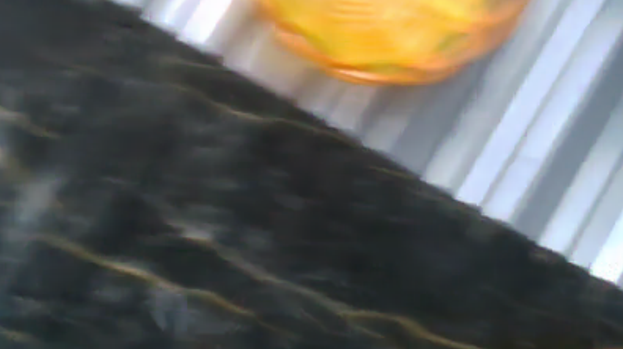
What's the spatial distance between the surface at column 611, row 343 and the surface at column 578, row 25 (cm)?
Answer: Roughly 17.0 centimeters.
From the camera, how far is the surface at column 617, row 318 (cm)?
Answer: Roughly 39.2 centimeters.
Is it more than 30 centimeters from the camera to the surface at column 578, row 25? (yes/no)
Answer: Yes.
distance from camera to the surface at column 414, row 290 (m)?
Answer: Roughly 0.347 meters.
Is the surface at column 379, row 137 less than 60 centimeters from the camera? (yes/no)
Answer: Yes.
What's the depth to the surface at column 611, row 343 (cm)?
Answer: Roughly 39.1 centimeters.
